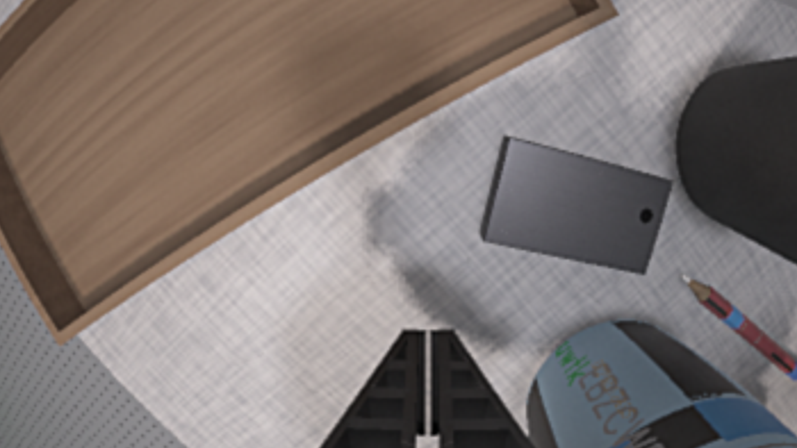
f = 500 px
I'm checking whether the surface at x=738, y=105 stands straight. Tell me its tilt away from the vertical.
3°
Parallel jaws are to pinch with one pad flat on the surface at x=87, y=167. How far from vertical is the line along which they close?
0°
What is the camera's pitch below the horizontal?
77°
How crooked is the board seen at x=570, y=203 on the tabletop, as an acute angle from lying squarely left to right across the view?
12°
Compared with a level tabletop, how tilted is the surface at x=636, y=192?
0°
